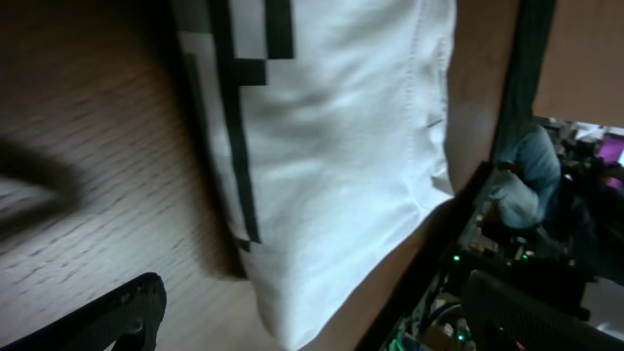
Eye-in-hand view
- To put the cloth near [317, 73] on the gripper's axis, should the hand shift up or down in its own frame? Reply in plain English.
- It's up.
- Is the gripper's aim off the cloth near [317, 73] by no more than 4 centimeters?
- no
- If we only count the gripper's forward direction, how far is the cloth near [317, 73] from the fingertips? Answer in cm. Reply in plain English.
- The cloth near [317, 73] is 4.3 centimeters ahead.
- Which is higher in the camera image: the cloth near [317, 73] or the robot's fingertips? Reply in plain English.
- In the camera image, the cloth near [317, 73] appears higher than the robot's fingertips.
